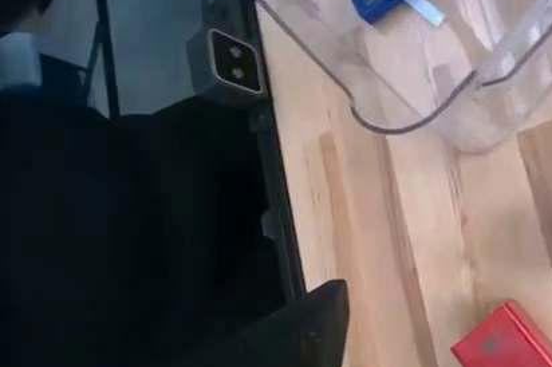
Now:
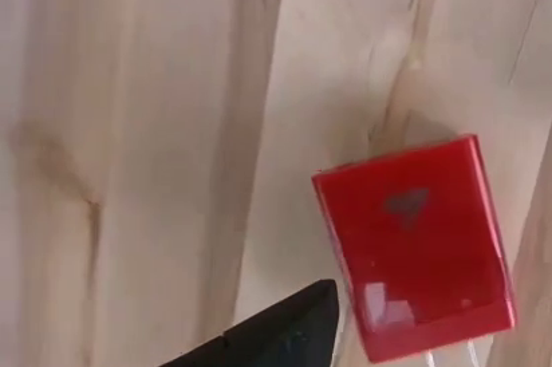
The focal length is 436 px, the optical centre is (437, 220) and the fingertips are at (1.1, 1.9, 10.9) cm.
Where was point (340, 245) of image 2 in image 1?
out of view
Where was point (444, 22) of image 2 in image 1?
[482, 256]
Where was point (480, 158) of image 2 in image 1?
[518, 308]
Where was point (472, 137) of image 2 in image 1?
[511, 300]
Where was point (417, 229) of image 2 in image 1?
[497, 355]
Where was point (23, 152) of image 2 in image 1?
out of view
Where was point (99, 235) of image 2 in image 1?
out of view
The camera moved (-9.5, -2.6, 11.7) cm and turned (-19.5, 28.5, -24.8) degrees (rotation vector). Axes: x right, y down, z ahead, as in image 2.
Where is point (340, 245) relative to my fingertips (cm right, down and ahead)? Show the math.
In image 1: out of view, so can't triangulate
Estimated depth ≈ 10.9 cm
Right of the camera = (x − centre x) × depth / focal length = (340 − 437) × 10.9 / 436 = -2.4 cm
Down from the camera = (y − centre y) × depth / focal length = (245 − 220) × 10.9 / 436 = 0.6 cm
Offset = (right, down, depth) − fingertips = (-2.4, 0.6, 10.9) − (1.1, 1.9, 10.9) = (-3.5, -1.3, 0.0) cm
Is that point where the fingertips would close? maybe
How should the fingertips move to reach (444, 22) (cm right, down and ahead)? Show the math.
In image 1: (482, 256)
Lens distortion: small
Without the rotation = (482, 256) rotated by (19.5, -28.5, 24.8) degrees = (272, 70)
Disparity in x = 272 − 444 = -172 px
Pixels from centre = 272 − 437 = -165 px
Depth = (focal length × move right − pixels from centre × move ahead) / disparity = (436 × (-9.5) − (-165) × 11.7) / (-172) = (-4142 − (-1930.5)) / (-172) = -2211.5 / (-172) = 12.9 cm
Right of the camera = (x − centre x) × depth / focal length = (444 − 437) × 12.9 / 436 = 0.2 cm
Down from the camera = (y − centre y) × depth / focal length = (22 − 220) × 12.9 / 436 = -5.9 cm
Offset = (right, down, depth) − fingertips = (0.2, -5.9, 12.9) − (1.1, 1.9, 10.9) = (-0.9, -7.8, 2.0) cm
Is that point where the fingertips would close? no
